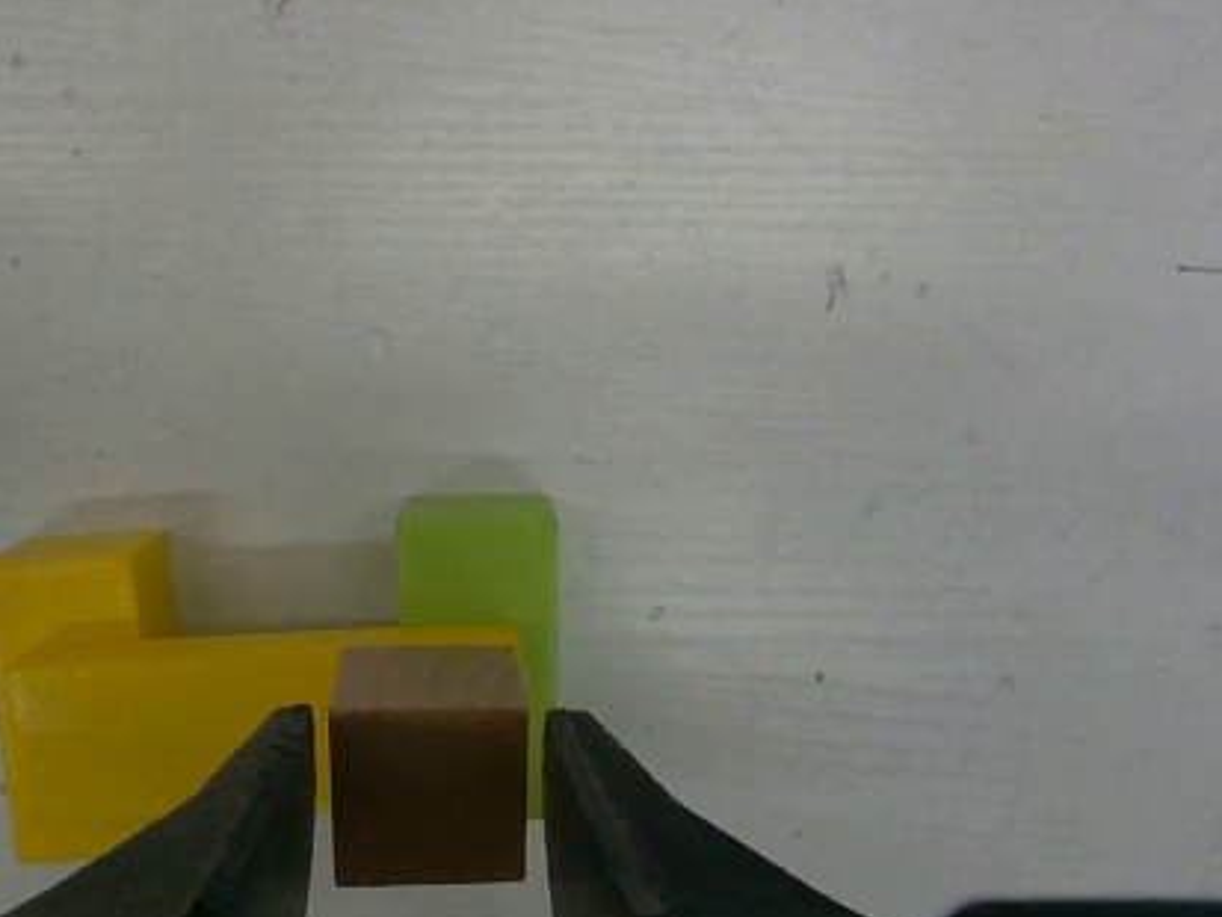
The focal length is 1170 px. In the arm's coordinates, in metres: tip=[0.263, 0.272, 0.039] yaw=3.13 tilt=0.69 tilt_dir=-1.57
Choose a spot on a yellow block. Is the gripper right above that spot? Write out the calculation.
Yellow block: pixel (143, 693)
Spot straight below the gripper: (435, 717)
Error right in the image ≈ -0.044 m
Error up in the image ≈ -0.004 m
Image right, in the arm's axes = (cos(yaw), sin(yaw)) = (cos(3.13), sin(3.13)) = (-1.000, 0.012)
Image up, in the arm's axes = (-sin(yaw), cos(yaw)) = (-0.012, -1.000)
Move = error right * image right + error up * image up = -0.044 * (-1.000, 0.012) + (-0.004) * (-0.012, -1.000) = (0.044, 0.003) m
New position = tip + move = (0.263, 0.272) + (0.044, 0.003) = (0.307, 0.275) m
Length of the move = sqrt(0.044^2 + 0.003^2) = 0.044 m
Lined up (within 0.02 m)? 0.044 >= 0.02, so no
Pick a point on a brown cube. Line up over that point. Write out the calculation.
Brown cube: pixel (430, 791)
Spot straight below the gripper: (435, 717)
Error right in the image ≈ -0.001 m
Error up in the image ≈ -0.008 m
Image right, in the arm's axes = (cos(yaw), sin(yaw)) = (cos(3.13), sin(3.13)) = (-1.000, 0.012)
Image up, in the arm's axes = (-sin(yaw), cos(yaw)) = (-0.012, -1.000)
Move = error right * image right + error up * image up = -0.001 * (-1.000, 0.012) + (-0.008) * (-0.012, -1.000) = (0.001, 0.008) m
New position = tip + move = (0.263, 0.272) + (0.001, 0.008) = (0.264, 0.280) m
Length of the move = sqrt(0.001^2 + 0.008^2) = 0.008 m
Lined up before moving (within 0.02 m)? 0.008 < 0.02, so yes
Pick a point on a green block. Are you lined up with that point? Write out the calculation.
Green block: pixel (477, 560)
Spot straight below the gripper: (435, 717)
Error right in the image ≈ 0.006 m
Error up in the image ≈ 0.015 m
Image right, in the arm's axes = (cos(yaw), sin(yaw)) = (cos(3.13), sin(3.13)) = (-1.000, 0.012)
Image up, in the arm's axes = (-sin(yaw), cos(yaw)) = (-0.012, -1.000)
Move = error right * image right + error up * image up = 0.006 * (-1.000, 0.012) + 0.015 * (-0.012, -1.000) = (-0.006, -0.015) m
New position = tip + move = (0.263, 0.272) + (-0.006, -0.015) = (0.257, 0.257) m
Length of the move = sqrt((-0.006)^2 + (-0.015)^2) = 0.016 m
Lined up (within 0.02 m)? 0.016 < 0.02, so yes
